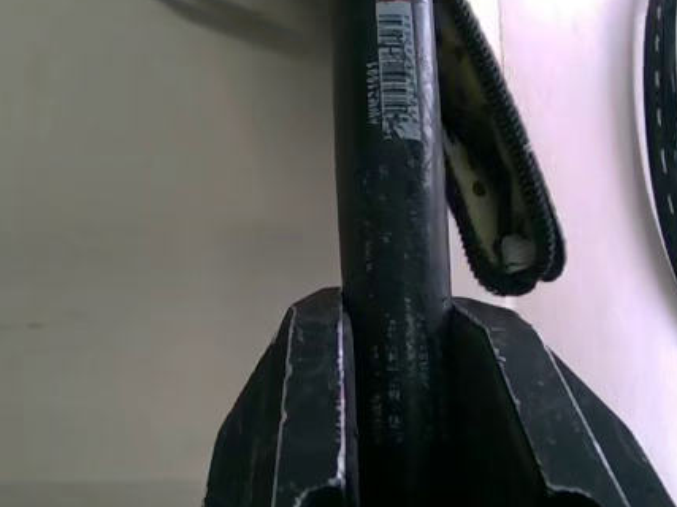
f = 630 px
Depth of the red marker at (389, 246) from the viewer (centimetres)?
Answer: 8.8 cm.
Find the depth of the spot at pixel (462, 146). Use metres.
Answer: Around 0.128 m.
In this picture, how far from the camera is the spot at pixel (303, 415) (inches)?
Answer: Around 2.5 in.
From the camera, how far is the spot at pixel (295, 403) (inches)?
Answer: Looks like 2.6 in.
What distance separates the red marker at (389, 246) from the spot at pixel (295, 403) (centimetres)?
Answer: About 3.0 cm, straight-line.
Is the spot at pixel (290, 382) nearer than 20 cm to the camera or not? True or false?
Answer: True.
